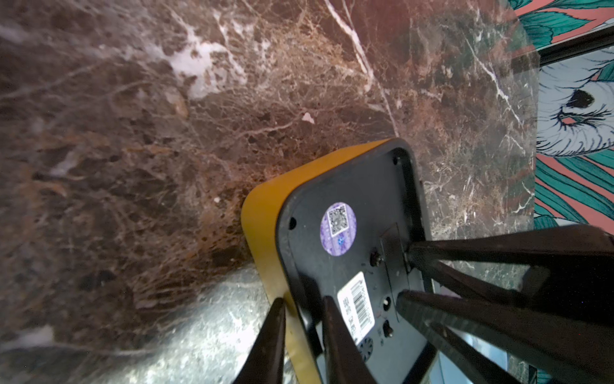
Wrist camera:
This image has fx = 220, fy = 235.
(1) How is the round purple sticker positioned relative to the camera? Give its x, y, z in cm, where the axes are x right, y down, z forward.
Solution: (1.7, 1.7, 10.0)
(2) Quick one: the white barcode label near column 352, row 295 relative to the gripper fingertips, in cm, axes x right, y down, z forward?
Solution: (2.6, 0.0, 1.2)
